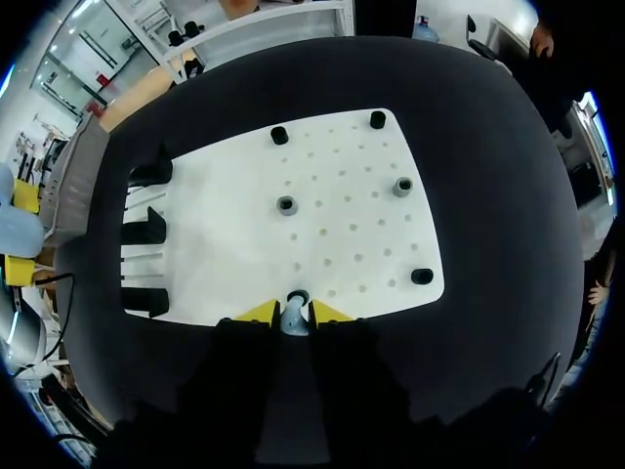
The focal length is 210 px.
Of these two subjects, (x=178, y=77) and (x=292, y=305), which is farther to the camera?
(x=178, y=77)

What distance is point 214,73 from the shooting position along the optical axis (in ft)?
0.717

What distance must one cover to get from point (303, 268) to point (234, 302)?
0.055 metres

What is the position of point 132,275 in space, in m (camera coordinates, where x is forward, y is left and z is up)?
(0.157, 0.174, -0.049)

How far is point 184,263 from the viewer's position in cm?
14.9

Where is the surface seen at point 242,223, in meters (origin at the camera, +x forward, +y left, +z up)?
(0.147, 0.042, 0.003)

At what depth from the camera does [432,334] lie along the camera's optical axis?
111mm

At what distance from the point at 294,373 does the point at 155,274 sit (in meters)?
0.145

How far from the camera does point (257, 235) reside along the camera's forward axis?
0.143m

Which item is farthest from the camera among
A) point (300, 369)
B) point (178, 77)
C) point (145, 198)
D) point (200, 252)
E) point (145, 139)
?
point (178, 77)

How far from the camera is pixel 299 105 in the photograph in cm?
17.2

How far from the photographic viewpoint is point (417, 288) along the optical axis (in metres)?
0.118

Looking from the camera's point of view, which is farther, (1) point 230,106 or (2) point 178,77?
(2) point 178,77

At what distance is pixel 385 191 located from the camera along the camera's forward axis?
0.136m

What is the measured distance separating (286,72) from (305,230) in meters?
0.188

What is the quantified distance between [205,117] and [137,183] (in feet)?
0.342

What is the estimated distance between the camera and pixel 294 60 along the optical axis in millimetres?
195

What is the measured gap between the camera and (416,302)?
0.116 meters

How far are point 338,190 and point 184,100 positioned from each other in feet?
0.836

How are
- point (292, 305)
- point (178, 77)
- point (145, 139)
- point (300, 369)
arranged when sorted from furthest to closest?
point (178, 77), point (145, 139), point (300, 369), point (292, 305)

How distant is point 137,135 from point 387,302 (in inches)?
15.00

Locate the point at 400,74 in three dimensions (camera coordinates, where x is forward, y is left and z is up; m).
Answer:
(0.166, -0.114, 0.174)

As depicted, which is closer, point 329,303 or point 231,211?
point 329,303
